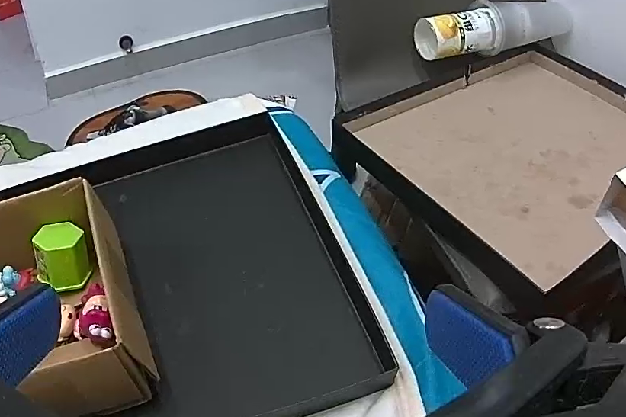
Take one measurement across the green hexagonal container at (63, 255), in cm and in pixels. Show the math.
Actual span ≈ 7.1 cm
Edge pixels: (56, 221), (69, 293)
Span in pixels = √((69 - 56)² + (293 - 221)²) = 73 px
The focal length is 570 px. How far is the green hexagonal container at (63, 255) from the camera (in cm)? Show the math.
Depth = focal length × actual span / span in pixels = 570 × 7.1 / 73 = 55.4 cm
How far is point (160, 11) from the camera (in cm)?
166.1
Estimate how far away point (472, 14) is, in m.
0.771
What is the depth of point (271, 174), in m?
0.640
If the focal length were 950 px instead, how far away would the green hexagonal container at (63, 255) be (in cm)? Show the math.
Depth = focal length × actual span / span in pixels = 950 × 7.1 / 73 = 92.4 cm
